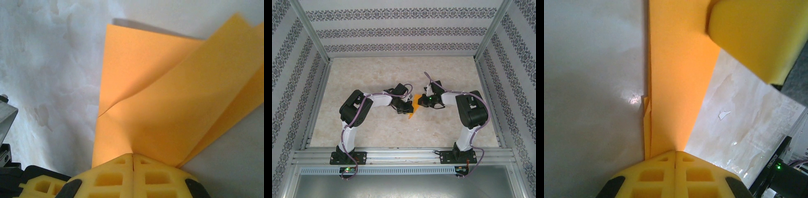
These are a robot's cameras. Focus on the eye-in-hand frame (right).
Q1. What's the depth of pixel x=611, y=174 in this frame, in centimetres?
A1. 6.9

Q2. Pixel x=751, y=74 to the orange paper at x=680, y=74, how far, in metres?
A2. 0.079

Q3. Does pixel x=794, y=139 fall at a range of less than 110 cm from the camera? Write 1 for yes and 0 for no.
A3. 1

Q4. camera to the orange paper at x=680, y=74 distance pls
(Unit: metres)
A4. 0.074

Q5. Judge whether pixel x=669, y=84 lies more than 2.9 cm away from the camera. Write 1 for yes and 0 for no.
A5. 1

